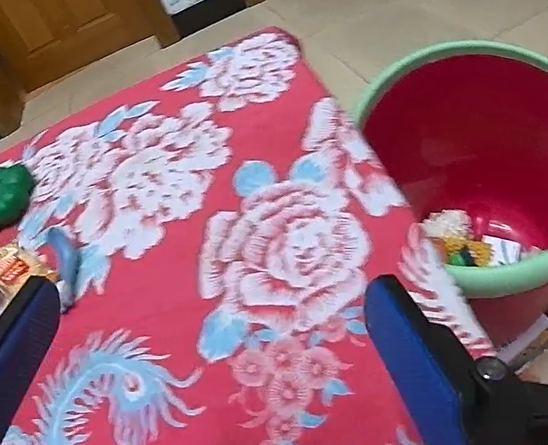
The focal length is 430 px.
Which lies at the greater depth: the surface at <166, 424> or the surface at <403, 116>? The surface at <403, 116>
Which lies at a shorter distance from the camera: the surface at <273, 275> or the red tub @ <489, 167>? The surface at <273, 275>
Tell me the distance between the camera and the surface at <236, 417>. 22 cm
Depth to the surface at <180, 104>, please. 43 cm
The surface at <98, 147> is it farther from camera than the surface at <415, 36>? Yes or no? No
Could you work out the distance between the red tub @ <489, 167> and the surface at <403, 116>? 15 cm
